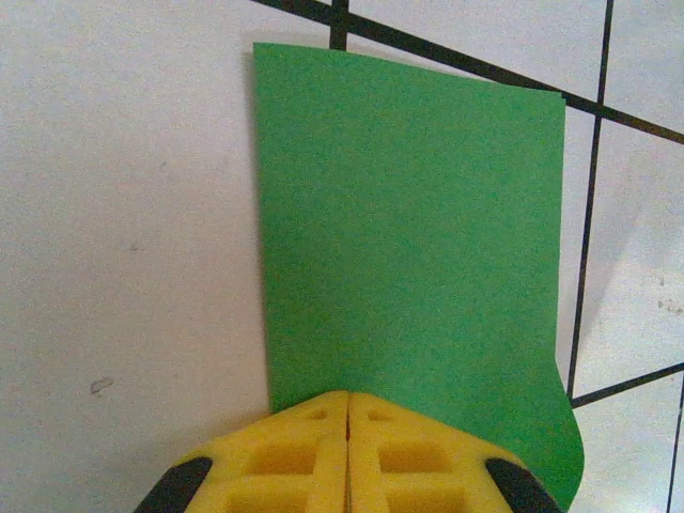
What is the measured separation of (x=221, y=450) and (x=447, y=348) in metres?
0.063

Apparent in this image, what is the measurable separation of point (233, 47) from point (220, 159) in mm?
20

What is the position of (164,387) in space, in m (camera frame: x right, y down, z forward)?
(-0.031, 0.022, 0.074)

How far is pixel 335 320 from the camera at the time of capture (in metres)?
0.091

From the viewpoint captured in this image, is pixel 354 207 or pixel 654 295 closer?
pixel 354 207

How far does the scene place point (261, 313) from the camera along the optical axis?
8.2 cm

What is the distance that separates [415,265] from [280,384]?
41 millimetres

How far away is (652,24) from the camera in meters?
0.149

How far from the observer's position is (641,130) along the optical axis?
0.153 m

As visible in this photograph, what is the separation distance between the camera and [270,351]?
0.084 meters

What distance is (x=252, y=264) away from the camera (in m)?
0.080

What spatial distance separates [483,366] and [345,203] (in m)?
0.063

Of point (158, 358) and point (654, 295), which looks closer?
point (158, 358)

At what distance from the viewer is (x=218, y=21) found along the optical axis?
0.236 ft

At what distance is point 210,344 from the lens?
0.253 feet

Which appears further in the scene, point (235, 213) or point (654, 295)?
point (654, 295)

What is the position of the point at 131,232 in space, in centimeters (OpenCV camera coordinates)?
(-3.4, -0.4, 6.8)
